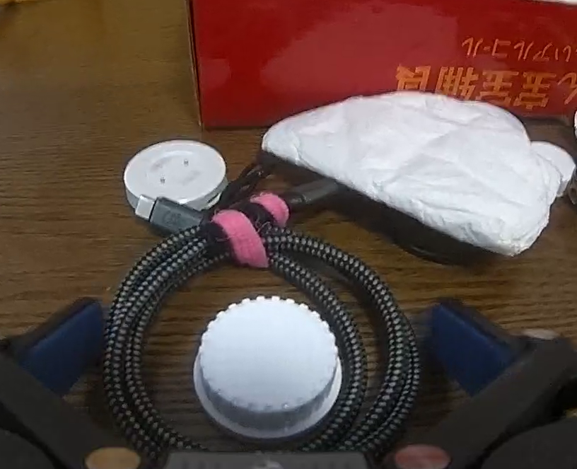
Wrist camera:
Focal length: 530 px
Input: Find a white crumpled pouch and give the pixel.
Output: column 421, row 164
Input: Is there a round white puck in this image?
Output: Yep
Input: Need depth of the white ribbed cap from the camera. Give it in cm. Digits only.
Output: 13.3
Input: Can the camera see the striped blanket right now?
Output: Nope
